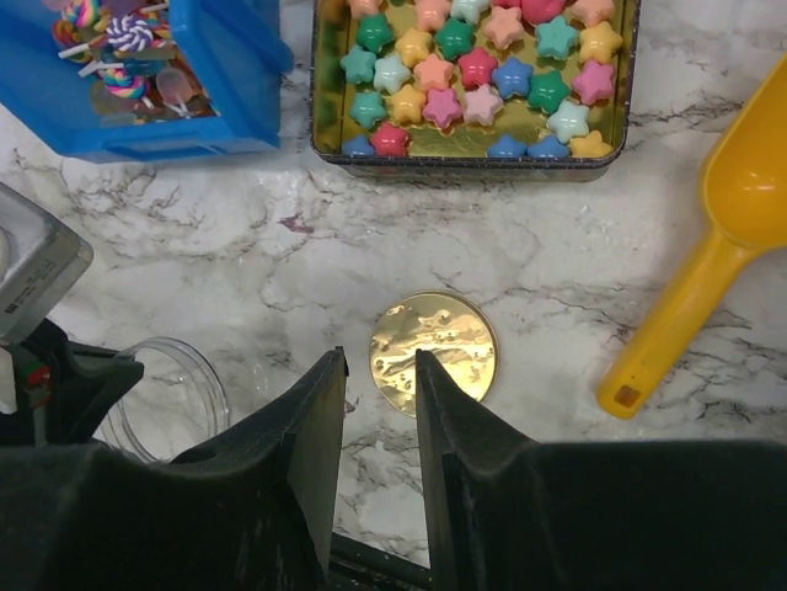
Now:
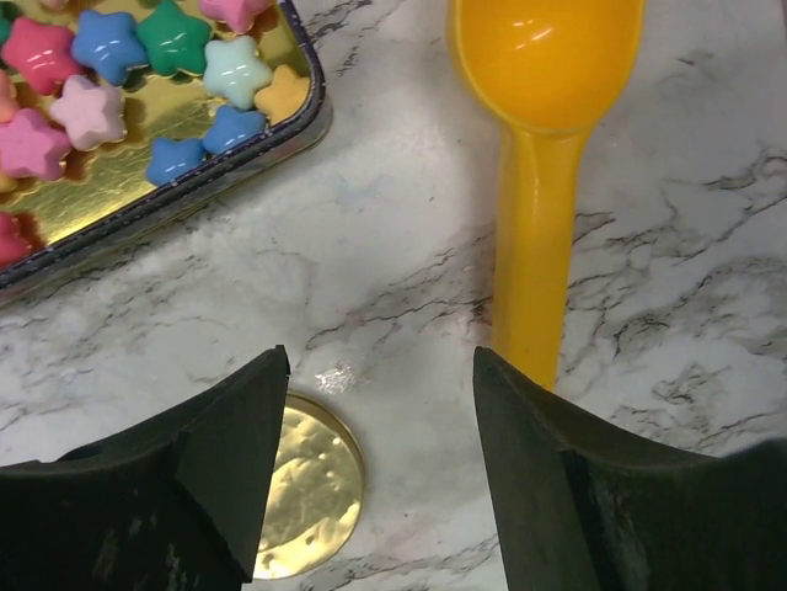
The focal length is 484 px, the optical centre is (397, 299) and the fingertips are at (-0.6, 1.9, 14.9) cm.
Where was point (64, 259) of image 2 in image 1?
[421, 167]
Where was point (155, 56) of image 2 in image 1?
[533, 94]
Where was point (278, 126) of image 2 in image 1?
[587, 159]
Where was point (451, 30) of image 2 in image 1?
[709, 158]
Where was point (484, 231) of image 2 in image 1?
[655, 286]
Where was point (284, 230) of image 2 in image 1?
[536, 218]
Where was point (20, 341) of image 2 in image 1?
[359, 199]
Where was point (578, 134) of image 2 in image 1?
[752, 251]
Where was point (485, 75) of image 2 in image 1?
[714, 192]
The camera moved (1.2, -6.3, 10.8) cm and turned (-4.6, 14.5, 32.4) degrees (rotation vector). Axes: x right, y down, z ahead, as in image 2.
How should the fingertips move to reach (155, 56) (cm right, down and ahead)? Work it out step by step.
Same point in image 1: (533, 94)
Lens distortion: small
With the camera's turn undone = (533, 94) rotated by (4.6, -14.5, -32.4) degrees = (272, 41)
Shift in x = 272 - 155 = 117 px
Pixels from centre = 272 - 397 = -125 px
Depth = (focal length * move right - pixels from centre * move ahead) / shift = (484 * 1.2 - (-125) * 10.8) / 117 = (580.8 - (-1350)) / 117 = 1930.8 / 117 = 16.5 cm
Right of the camera ≈ -8.4 cm
Down from the camera ≈ -8.4 cm
Offset = (right, down, depth) - fingertips = (-8.4, -8.4, 16.5) - (-0.6, 1.9, 14.9) = (-7.8, -10.3, 1.6) cm
Between the fingers? no
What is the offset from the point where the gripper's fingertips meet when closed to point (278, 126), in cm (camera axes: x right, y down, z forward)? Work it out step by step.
Same point in image 1: (587, 159)
Lens distortion: small
With the camera's turn undone = (587, 159) rotated by (4.6, -14.5, -32.4) degrees = (354, 78)
Shift in x = 354 - 278 = 76 px
Pixels from centre = 354 - 397 = -43 px
Depth = (focal length * move right - pixels from centre * move ahead) / shift = (484 * 1.2 - (-43) * 10.8) / 76 = (580.8 - (-464.4)) / 76 = 1045.2 / 76 = 13.8 cm
Right of the camera = (x - centre x) * depth / focal length = (278 - 397) * 13.8 / 484 = -3.4 cm
Down from the camera = (y - centre y) * depth / focal length = (126 - 299) * 13.8 / 484 = -4.9 cm
Offset = (right, down, depth) - fingertips = (-3.4, -4.9, 13.8) - (-0.6, 1.9, 14.9) = (-2.8, -6.8, -1.1) cm
Between the fingers? no
